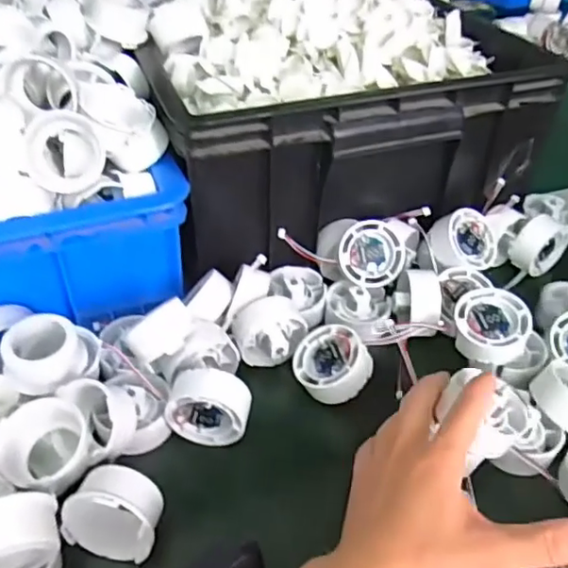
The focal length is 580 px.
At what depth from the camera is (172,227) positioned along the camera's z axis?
44.4 cm

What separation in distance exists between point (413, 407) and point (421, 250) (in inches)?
8.05

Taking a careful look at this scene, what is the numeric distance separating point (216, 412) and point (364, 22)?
13.48 inches

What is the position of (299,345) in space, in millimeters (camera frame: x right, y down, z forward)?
(12, 47, 444)

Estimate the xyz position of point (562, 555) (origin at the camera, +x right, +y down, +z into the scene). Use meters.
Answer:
(0.135, 0.131, 0.281)

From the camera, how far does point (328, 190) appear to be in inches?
21.09

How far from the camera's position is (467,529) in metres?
0.290

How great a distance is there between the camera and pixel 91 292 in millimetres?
454

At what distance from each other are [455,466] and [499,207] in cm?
30.0

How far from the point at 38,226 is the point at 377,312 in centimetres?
27.1

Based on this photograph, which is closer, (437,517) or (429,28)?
(437,517)

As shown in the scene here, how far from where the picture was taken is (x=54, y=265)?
0.421m

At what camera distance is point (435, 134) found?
18.58 inches

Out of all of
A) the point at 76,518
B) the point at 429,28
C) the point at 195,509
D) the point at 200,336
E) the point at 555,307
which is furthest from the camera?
the point at 429,28

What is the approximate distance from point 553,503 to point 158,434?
10.58 inches

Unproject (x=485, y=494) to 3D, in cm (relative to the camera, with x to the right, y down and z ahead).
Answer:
(14.1, 14.7, 40.7)

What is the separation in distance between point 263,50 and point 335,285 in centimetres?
21.5

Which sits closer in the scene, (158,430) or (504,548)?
(504,548)

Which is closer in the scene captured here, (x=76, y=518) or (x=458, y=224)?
(x=76, y=518)

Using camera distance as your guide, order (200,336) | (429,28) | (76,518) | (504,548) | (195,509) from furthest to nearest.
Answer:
1. (429,28)
2. (200,336)
3. (195,509)
4. (76,518)
5. (504,548)

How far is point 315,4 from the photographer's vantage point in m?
0.518

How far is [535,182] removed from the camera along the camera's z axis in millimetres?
1078

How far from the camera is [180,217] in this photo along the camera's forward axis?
0.441 metres
